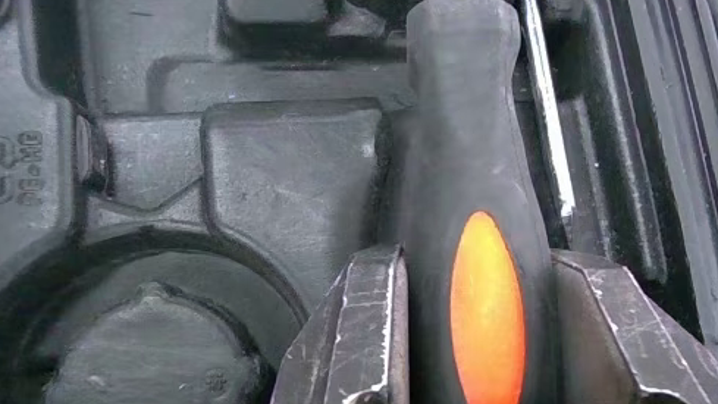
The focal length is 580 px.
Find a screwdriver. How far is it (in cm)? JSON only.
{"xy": [464, 266], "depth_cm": 8.0}
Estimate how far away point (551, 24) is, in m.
0.134
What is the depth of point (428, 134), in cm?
9.1
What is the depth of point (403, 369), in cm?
6.8
